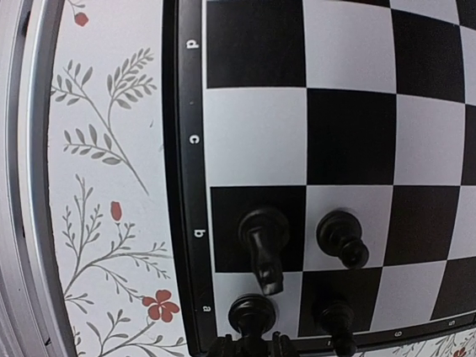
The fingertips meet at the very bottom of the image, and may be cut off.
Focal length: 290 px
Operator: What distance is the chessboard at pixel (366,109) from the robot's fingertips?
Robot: 91 mm
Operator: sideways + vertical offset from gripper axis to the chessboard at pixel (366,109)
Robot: right: 38 mm, up: 78 mm
